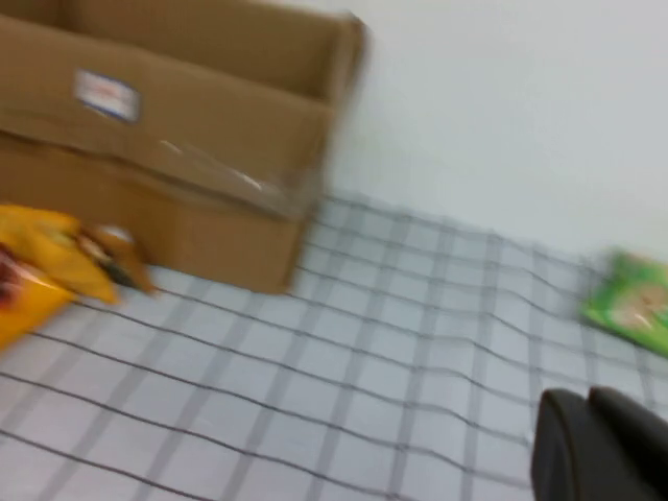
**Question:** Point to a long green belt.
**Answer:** long green belt not found

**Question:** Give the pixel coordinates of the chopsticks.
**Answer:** not in frame

**Question:** How far away does the green pack sit from the point where this was shot?
**Answer:** 56.1 centimeters

